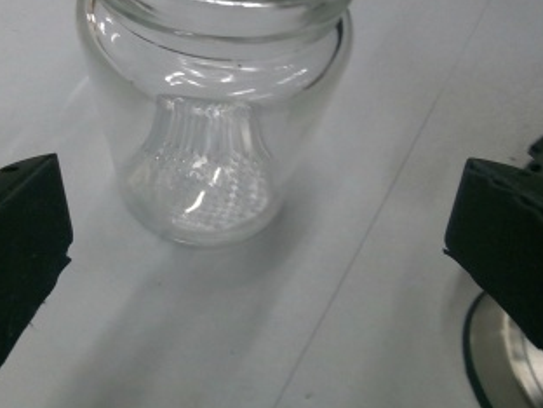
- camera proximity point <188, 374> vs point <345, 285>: point <188, 374>
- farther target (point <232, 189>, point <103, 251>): point <232, 189>
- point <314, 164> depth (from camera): 18 cm
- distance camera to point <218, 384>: 13 cm
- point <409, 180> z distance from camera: 19 cm
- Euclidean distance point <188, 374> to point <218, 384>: 1 cm
